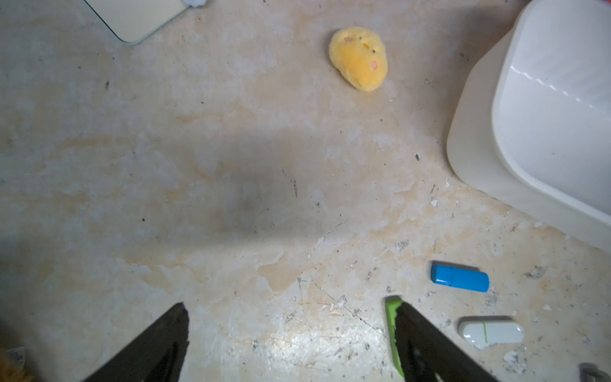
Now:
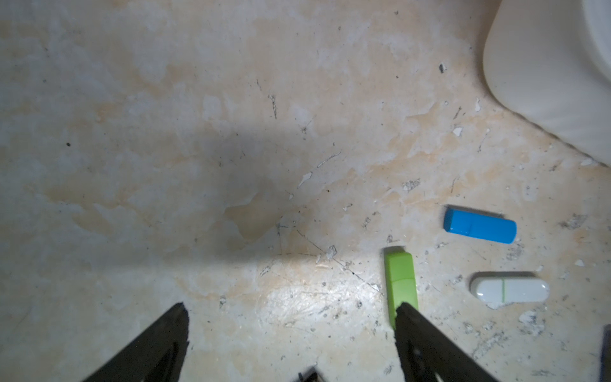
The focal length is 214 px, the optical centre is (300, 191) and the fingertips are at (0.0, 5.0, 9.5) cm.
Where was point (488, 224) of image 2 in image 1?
[465, 276]
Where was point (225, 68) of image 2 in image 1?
[259, 162]
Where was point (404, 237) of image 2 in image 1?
[400, 288]
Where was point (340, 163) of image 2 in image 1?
[346, 229]
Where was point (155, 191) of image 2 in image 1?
[205, 254]
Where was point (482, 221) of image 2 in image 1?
[460, 273]
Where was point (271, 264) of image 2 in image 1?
[294, 312]
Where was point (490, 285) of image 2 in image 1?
[473, 328]
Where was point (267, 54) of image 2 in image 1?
[289, 151]
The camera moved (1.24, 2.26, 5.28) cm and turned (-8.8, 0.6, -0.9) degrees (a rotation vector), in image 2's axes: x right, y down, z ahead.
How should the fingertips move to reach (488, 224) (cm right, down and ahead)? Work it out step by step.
In image 1: (465, 276)
Lens distortion: small
Without the rotation = (465, 276) rotated by (8.8, -0.6, 0.9) degrees = (453, 242)
Disparity in x = 453 - 488 = -35 px
Pixels from centre = 453 - 300 = 153 px
Depth = (focal length × move right - pixels from centre × move ahead) / disparity = (214 × 1.24 - 153 × 5.28) / (-35) = (265.36 - 807.84) / (-35) = -542.48 / (-35) = 15.5 cm
Right of the camera = (x - centre x) × depth / focal length = (488 - 300) × 15.5 / 214 = 13.6 cm
Down from the camera = (y - centre y) × depth / focal length = (224 - 191) × 15.5 / 214 = 2.4 cm
Offset = (right, down, depth) - fingertips = (13.6, 2.4, 15.5) - (0.0, 5.0, 9.5) = (13.6, -2.6, 6.0) cm
Between the fingers? no
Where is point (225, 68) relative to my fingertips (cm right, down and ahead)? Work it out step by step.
In image 1: (259, 162)
Lens distortion: small, but non-square pixels can throw off triangulation
Estimated depth ≈ 15.5 cm
Right of the camera ≈ -5.4 cm
Down from the camera ≈ -8.3 cm
Offset = (right, down, depth) - fingertips = (-5.4, -8.3, 15.5) - (0.0, 5.0, 9.5) = (-5.4, -13.3, 6.0) cm
Between the fingers? no
